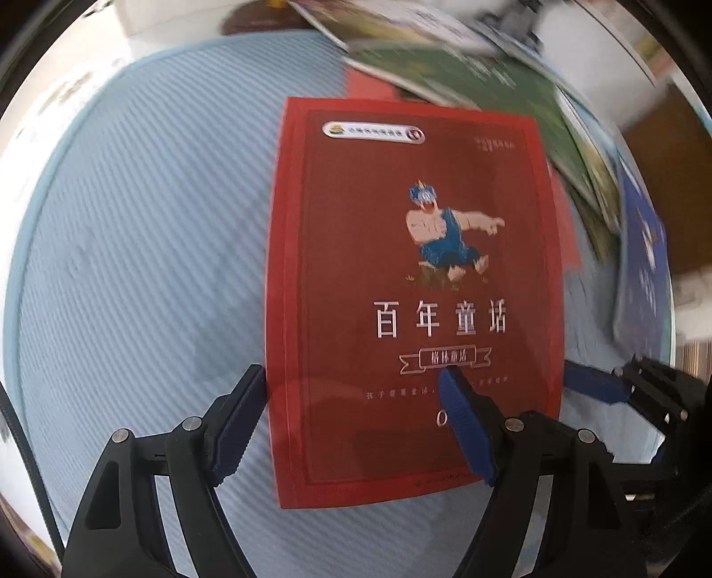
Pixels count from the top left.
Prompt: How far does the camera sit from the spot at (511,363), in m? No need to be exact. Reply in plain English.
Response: The depth of the spot at (511,363) is 0.12 metres.

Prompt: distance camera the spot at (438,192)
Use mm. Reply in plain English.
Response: The spot at (438,192) sits 136 millimetres from the camera.

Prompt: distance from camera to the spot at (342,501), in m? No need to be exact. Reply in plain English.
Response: The camera sees the spot at (342,501) at a depth of 0.11 metres.

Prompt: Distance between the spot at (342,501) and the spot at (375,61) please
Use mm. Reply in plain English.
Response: Measured point to point, the spot at (342,501) and the spot at (375,61) are 301 millimetres apart.

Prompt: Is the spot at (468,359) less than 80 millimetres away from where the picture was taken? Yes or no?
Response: no

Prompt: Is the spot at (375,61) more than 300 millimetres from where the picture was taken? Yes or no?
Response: no

